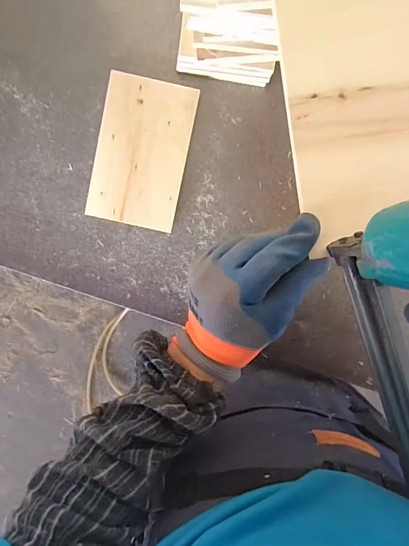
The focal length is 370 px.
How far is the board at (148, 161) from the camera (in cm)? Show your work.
Endpoints: (155, 79), (126, 224)
True size ≈ 19.3 cm
Size in pixels = sqrt((155 - 126)^2 + (224 - 79)^2) = 148 px
Distance from the camera = focal length * true size / size in pixels = 370 * 19.3 / 148 = 48.2 cm
